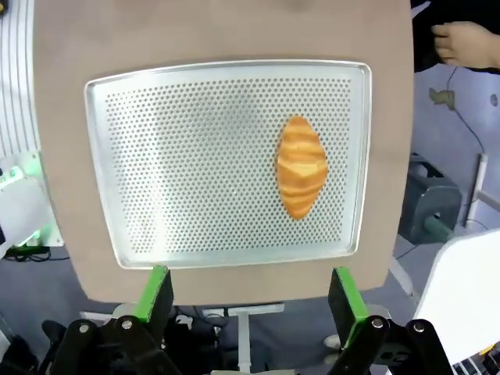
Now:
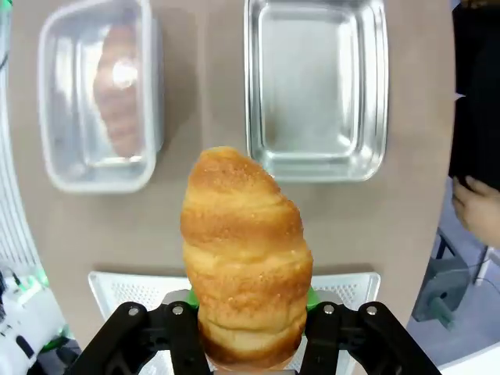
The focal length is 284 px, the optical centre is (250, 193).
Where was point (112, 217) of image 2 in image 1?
[121, 21]
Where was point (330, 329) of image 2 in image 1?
on the gripper
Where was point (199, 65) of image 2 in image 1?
out of view
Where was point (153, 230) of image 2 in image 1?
[158, 26]
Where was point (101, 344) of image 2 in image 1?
on the gripper
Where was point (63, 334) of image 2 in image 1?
[42, 241]
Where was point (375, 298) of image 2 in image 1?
[371, 97]
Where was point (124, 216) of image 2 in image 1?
[133, 17]
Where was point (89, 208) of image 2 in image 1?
[100, 19]
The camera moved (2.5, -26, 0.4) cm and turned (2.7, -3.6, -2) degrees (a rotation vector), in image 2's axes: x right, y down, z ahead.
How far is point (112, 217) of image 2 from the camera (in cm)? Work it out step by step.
Match in image 1: (121, 21)
Lens distortion: too large to triangulate
Estimated depth ≈ 33.1 cm
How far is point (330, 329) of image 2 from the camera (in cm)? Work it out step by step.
Match in image 1: it moves with the camera, so can't triangulate
Estimated depth ≈ 8.9 cm
